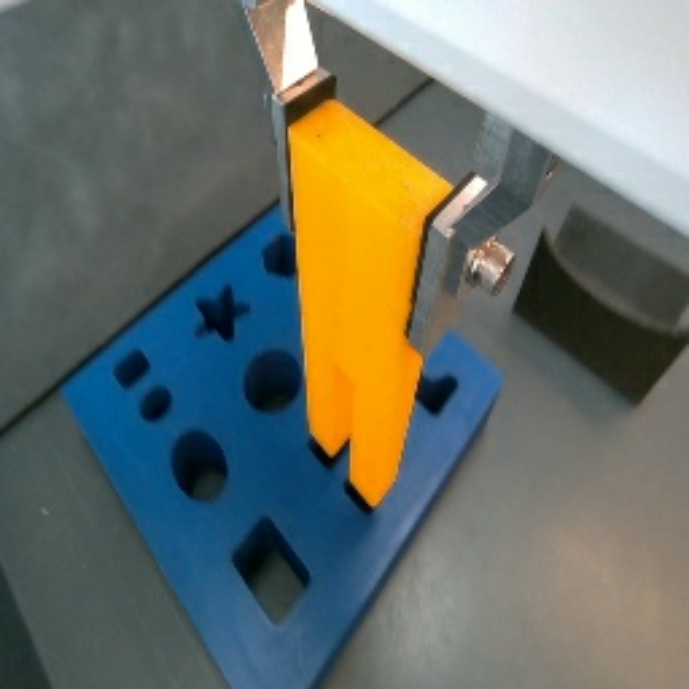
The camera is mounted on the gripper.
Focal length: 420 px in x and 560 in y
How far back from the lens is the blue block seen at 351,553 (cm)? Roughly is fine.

25 cm

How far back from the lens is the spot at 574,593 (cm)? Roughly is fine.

28 cm

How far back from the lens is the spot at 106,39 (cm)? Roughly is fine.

37 cm

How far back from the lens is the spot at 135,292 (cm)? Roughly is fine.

39 cm

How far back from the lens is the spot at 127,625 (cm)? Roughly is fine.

27 cm

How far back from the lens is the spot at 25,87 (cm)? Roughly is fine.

34 cm

